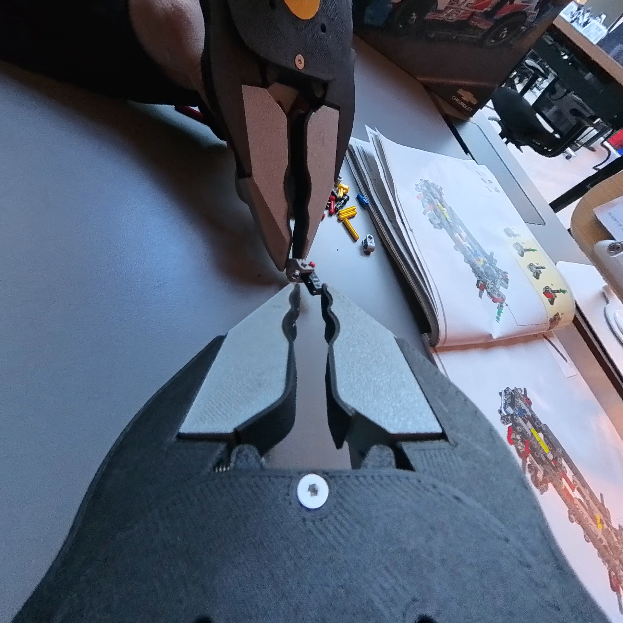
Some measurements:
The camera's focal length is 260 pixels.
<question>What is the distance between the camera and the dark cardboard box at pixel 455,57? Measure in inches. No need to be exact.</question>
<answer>Close to 18 inches.</answer>
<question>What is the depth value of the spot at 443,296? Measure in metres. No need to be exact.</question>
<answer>0.22 metres or so.</answer>
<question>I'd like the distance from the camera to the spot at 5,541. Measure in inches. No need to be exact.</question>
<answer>Approximately 4 inches.</answer>
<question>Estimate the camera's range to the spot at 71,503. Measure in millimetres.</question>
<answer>The depth is 109 millimetres.</answer>
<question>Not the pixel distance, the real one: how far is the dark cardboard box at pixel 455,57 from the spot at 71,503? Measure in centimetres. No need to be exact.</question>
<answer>Straight line: 73 centimetres.</answer>
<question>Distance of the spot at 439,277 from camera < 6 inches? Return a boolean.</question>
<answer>false</answer>
